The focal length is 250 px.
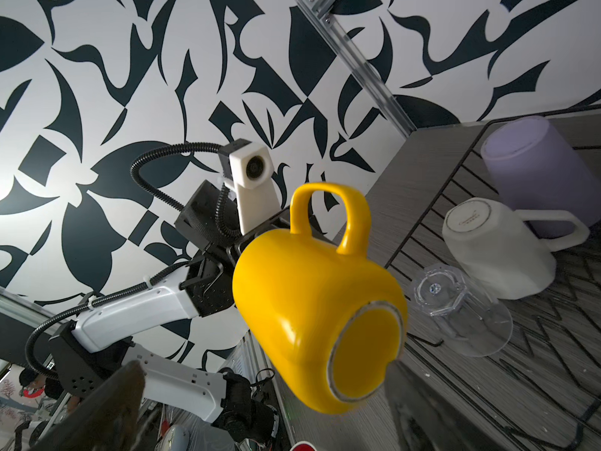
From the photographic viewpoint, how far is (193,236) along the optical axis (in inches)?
12.29

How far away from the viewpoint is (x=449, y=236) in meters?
0.326

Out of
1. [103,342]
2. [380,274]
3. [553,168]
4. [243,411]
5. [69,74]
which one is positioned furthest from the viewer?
[69,74]

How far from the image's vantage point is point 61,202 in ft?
1.760

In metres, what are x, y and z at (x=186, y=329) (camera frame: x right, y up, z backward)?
(-0.346, -0.293, -0.722)

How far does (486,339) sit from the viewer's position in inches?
12.62

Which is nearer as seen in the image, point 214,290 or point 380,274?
point 380,274

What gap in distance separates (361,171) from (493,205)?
481mm

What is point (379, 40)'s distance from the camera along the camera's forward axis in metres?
0.613

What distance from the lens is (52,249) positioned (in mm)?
553

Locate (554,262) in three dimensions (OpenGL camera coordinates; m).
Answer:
(0.286, -0.040, -0.328)

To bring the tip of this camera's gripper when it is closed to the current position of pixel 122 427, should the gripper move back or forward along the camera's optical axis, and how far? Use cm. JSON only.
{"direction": "back", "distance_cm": 3.3}

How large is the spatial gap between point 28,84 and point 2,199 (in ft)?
0.824

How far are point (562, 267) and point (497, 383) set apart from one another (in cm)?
15.1

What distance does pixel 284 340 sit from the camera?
12.6 cm

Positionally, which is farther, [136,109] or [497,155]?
[136,109]

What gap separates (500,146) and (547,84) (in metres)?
0.281

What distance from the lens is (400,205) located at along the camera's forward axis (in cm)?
64.8

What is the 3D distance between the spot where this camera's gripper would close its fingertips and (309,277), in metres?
0.048

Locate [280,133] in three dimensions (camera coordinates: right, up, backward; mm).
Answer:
(-57, 226, -668)

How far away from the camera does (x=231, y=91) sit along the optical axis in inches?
23.83

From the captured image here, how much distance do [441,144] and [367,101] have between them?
0.218 meters

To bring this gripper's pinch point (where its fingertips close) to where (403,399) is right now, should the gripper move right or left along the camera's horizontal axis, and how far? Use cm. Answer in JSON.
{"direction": "right", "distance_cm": 4.6}

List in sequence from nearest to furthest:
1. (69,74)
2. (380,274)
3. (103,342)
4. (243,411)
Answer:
(380,274) < (103,342) < (243,411) < (69,74)

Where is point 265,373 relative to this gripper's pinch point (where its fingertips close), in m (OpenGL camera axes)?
(-0.079, -0.297, -0.533)

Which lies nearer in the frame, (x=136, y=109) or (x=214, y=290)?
(x=214, y=290)

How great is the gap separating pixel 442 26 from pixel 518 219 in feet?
1.303
